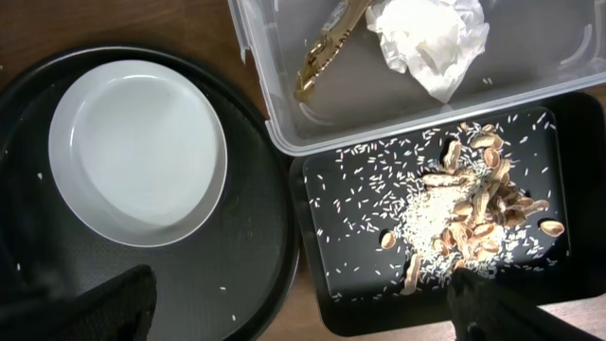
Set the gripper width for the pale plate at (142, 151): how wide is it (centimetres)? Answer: Just about 18.3 cm.
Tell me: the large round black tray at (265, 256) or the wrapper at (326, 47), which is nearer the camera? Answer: The wrapper is in front.
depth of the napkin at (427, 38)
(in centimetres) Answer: 25.7 cm or so.
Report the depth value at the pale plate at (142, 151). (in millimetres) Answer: 324 mm from the camera.
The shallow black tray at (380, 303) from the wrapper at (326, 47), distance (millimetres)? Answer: Estimated: 265 mm.
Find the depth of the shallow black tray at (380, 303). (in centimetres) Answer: Close to 32.8 cm.
